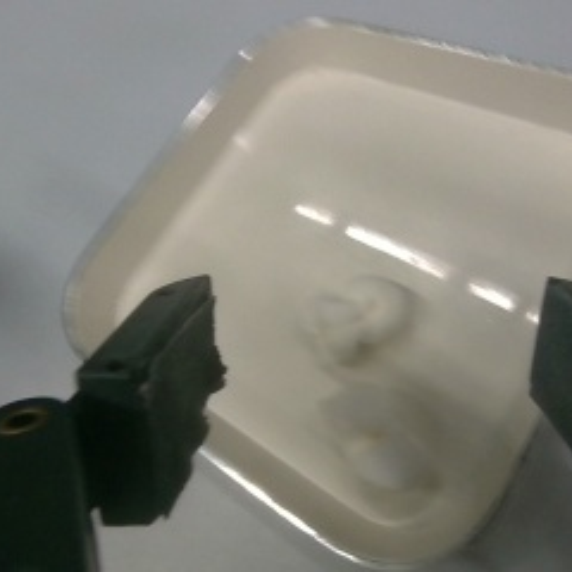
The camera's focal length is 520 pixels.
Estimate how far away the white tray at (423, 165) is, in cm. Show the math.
True span ≈ 16.0 cm
Edges: (239, 482), (456, 48)
Span in the image = √((456 - 239)² + (482 - 48)²) = 485 px
Depth = focal length · true span / span in the image = 520 · 16.0 / 485 = 17.2 cm
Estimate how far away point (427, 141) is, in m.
0.19
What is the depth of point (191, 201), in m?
0.20
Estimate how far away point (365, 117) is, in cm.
19.9
